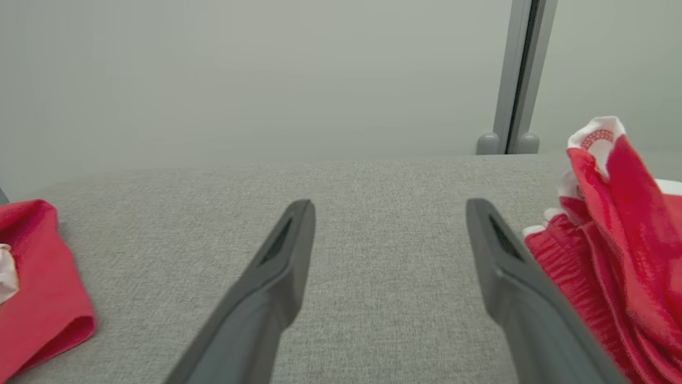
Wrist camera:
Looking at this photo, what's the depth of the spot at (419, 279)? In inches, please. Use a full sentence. The distance from the camera to the spot at (419, 279) is 8.5 inches.
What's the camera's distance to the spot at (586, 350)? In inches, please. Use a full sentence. In camera coordinates, the spot at (586, 350) has a depth of 2.3 inches.
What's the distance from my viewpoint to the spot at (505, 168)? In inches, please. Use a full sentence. The z-distance from the camera to the spot at (505, 168) is 12.7 inches.
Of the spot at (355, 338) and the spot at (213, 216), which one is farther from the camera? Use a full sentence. Looking at the spot at (213, 216) and the spot at (355, 338), the one further back is the spot at (213, 216).
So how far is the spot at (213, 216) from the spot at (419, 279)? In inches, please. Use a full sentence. A straight line from the spot at (213, 216) to the spot at (419, 279) would be 6.4 inches long.
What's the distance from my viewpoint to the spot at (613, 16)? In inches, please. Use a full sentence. Relative to the camera, the spot at (613, 16) sits at a depth of 20.4 inches.
